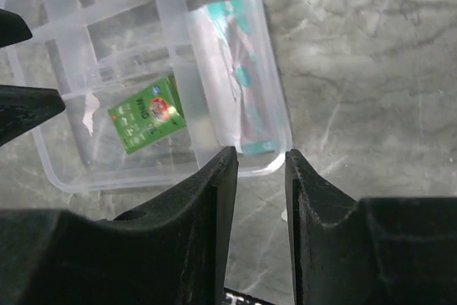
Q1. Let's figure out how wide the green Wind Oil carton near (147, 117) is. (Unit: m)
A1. 0.033

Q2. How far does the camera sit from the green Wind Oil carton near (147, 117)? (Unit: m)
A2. 0.212

